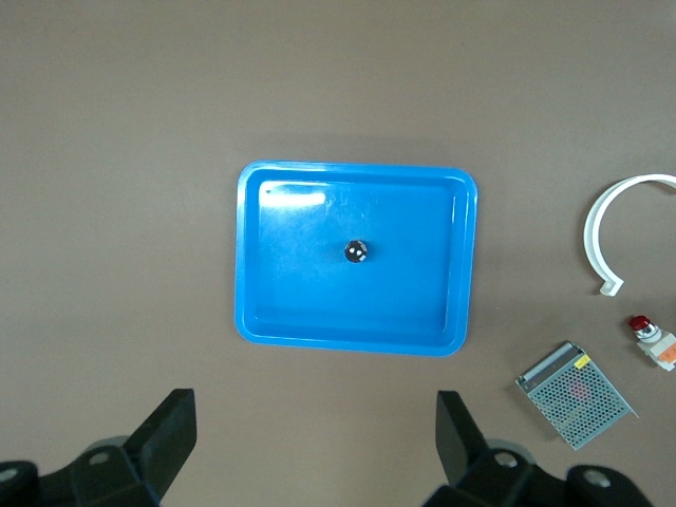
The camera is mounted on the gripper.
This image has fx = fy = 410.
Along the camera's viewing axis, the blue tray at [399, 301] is 23.9 inches out.
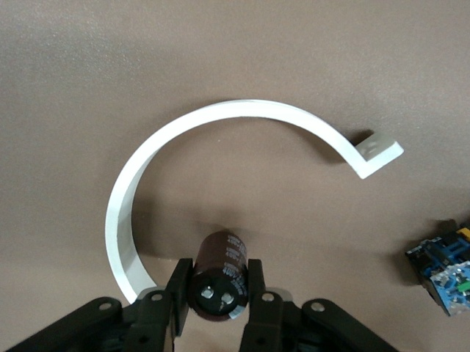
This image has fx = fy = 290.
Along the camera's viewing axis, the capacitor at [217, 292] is 5.4 inches out.
